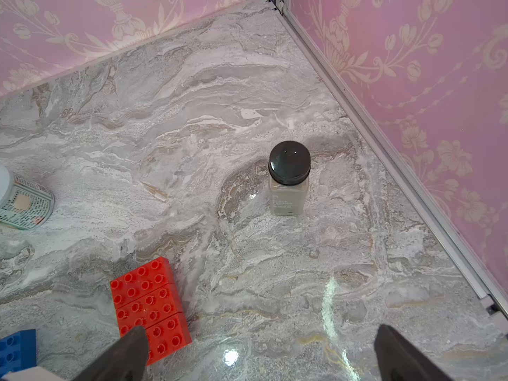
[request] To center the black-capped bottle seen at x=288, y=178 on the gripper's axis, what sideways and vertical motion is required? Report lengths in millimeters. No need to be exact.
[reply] 27 millimetres to the right and 7 millimetres up to line up with the black-capped bottle seen at x=288, y=178.
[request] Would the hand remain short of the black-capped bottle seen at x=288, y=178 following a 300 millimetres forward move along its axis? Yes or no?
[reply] No.
